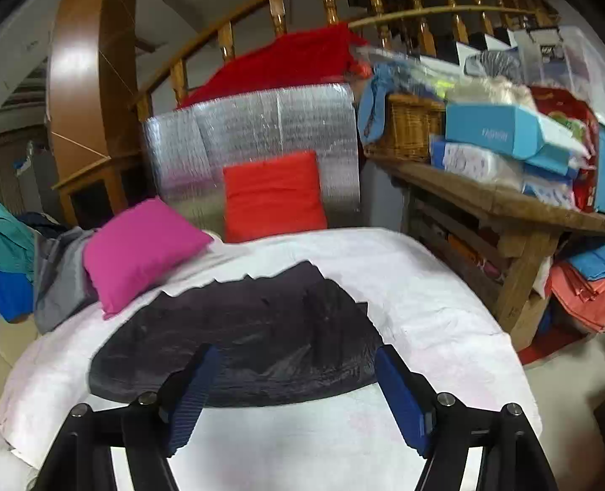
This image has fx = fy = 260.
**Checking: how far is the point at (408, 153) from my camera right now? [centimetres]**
Looks like 71.2 cm.

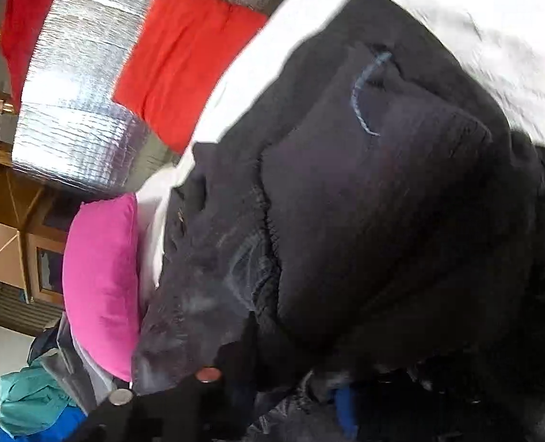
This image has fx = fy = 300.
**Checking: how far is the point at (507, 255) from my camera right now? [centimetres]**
Looks like 6.6 cm.

